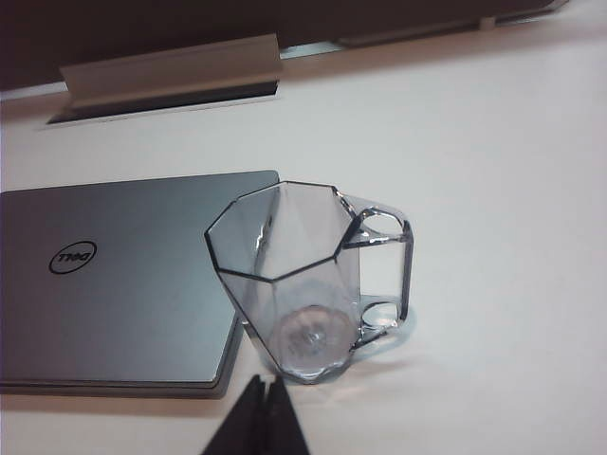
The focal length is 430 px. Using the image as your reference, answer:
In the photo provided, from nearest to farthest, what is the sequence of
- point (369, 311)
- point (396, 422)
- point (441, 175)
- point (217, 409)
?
point (396, 422) < point (217, 409) < point (369, 311) < point (441, 175)

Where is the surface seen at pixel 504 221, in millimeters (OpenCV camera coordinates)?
(156, -4, 346)

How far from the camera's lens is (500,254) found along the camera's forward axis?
0.321m

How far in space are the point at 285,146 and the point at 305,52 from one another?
0.305m

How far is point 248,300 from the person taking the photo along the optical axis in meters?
0.215

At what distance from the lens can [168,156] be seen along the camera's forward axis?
20.86 inches

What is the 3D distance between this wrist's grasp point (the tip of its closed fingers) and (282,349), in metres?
0.151

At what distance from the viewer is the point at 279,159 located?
0.480 metres

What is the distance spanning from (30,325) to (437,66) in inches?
21.95

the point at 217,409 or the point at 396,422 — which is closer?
the point at 396,422

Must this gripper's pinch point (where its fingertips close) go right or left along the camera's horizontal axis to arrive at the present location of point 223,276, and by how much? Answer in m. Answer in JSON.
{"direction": "left", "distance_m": 0.032}

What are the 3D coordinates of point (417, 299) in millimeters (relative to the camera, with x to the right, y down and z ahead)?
(76, 51, 301)

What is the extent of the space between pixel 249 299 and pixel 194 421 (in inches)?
3.98

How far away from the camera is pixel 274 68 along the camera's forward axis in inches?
27.17

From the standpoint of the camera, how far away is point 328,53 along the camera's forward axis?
0.715 meters

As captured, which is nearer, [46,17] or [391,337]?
[391,337]

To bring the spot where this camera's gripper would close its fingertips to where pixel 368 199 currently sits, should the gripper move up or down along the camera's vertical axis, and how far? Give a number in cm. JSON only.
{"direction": "up", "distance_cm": 6.2}

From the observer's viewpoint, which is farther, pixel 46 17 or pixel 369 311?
pixel 46 17

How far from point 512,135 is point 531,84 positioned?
121mm

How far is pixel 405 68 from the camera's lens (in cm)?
61.2

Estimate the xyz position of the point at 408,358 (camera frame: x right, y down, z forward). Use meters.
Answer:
(0.061, 0.082, 0.268)

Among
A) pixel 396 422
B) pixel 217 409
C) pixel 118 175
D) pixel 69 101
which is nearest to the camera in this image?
pixel 396 422

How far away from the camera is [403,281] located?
30.5cm

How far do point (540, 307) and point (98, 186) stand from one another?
42.5 centimetres

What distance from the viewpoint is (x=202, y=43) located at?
696mm

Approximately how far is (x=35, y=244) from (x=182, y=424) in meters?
0.244

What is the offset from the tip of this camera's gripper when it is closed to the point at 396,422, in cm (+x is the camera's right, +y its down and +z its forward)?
(5.8, 7.1, 14.4)
